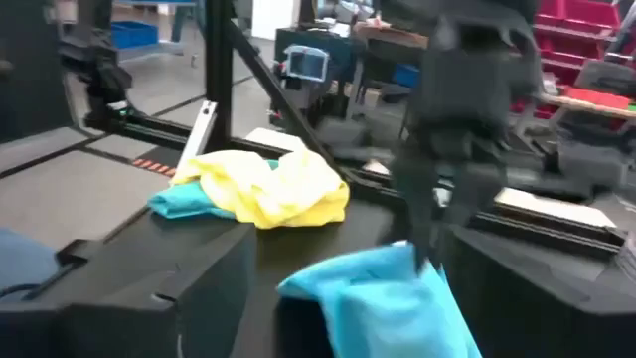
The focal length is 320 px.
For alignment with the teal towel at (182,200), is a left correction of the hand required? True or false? true
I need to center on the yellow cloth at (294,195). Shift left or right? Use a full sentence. For alignment with the yellow cloth at (294,195), the direction of travel is left.
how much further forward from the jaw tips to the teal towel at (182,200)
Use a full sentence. Looking down the gripper's axis, the fingertips are behind the teal towel at (182,200) by 0.288 metres.
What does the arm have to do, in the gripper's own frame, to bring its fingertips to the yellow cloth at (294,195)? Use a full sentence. In gripper coordinates, the offset from the fingertips to the yellow cloth at (294,195) is 0.042 metres to the left, 0.102 metres down and 0.272 metres forward.
